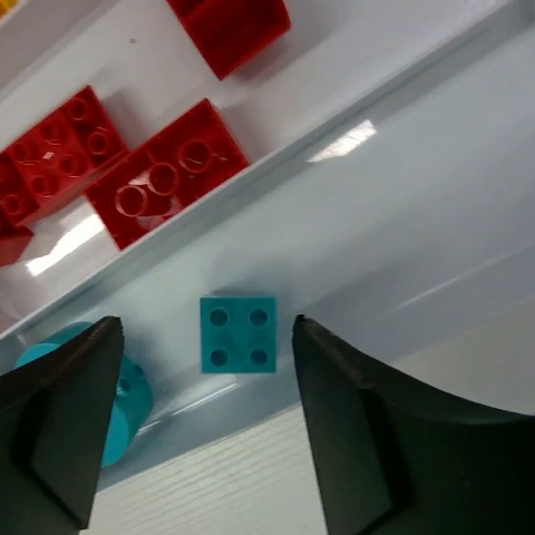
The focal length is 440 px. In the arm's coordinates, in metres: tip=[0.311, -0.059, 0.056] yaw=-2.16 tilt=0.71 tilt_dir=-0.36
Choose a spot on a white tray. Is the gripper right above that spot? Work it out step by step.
White tray: pixel (347, 47)
Going straight down, the gripper lands at: (223, 302)
Error right in the picture: about 0.047 m
Error up in the picture: about 0.101 m
Picture right, in the arm's axes = (cos(yaw), sin(yaw)) = (cos(-2.16), sin(-2.16)) = (-0.556, -0.831)
Picture up, in the arm's axes = (-sin(yaw), cos(yaw)) = (0.831, -0.556)
Move = error right * picture right + error up * picture up = 0.047 * (-0.556, -0.831) + 0.101 * (0.831, -0.556) = (0.058, -0.095) m
Target = tip + move = (0.311, -0.059) + (0.058, -0.095) = (0.369, -0.154) m
Distance to move = sqrt(0.058^2 + (-0.095)^2) = 0.111 m
Lined up (within 0.02 m)? 0.111 >= 0.02, so no
